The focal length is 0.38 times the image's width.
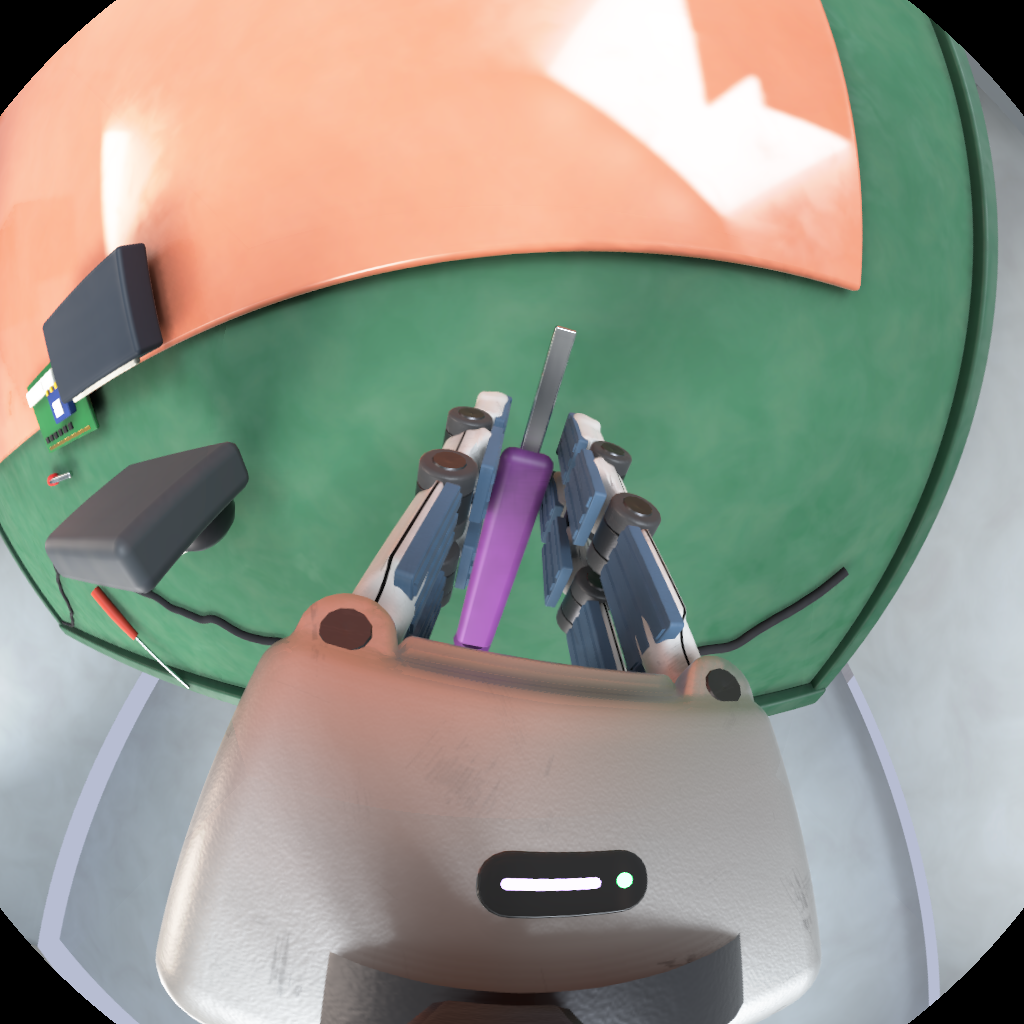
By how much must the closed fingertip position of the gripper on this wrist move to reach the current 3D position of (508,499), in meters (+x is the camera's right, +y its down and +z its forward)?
(-0.007, 0.008, 0.011)

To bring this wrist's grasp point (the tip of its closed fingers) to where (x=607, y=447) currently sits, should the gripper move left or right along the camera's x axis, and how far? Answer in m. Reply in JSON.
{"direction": "right", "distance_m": 0.027}

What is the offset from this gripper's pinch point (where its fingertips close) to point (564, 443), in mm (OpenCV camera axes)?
(15, -13, 0)

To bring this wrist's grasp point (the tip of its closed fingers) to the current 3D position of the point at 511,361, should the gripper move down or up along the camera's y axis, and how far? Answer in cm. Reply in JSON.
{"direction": "up", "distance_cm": 6.9}

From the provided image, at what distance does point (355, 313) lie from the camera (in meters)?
0.19

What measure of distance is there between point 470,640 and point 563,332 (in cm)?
17.0

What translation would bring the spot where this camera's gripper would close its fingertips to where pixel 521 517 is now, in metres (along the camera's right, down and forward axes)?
(-0.001, 0.016, 0.016)

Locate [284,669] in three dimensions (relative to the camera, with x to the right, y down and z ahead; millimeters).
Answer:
(-28, 20, 40)

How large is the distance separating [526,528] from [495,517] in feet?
0.05

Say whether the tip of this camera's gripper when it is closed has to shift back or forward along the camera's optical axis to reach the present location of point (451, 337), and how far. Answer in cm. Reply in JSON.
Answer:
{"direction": "forward", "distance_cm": 4.8}

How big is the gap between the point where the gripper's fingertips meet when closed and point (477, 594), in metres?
0.07

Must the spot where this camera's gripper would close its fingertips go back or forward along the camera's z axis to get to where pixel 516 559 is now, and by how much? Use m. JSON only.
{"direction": "forward", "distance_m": 0.031}

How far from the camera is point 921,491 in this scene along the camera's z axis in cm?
22.5

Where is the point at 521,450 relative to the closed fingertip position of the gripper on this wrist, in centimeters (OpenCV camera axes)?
(-0.1, -1.1, 0.3)

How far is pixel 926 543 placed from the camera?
96.9 centimetres

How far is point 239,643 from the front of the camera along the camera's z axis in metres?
0.39

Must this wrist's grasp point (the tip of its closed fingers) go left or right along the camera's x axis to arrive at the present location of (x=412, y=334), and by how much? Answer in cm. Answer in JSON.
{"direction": "left", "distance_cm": 6.0}

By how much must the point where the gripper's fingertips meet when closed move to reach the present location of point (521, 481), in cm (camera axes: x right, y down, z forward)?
(-0.1, 0.1, 0.6)

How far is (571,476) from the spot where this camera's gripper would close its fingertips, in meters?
0.03
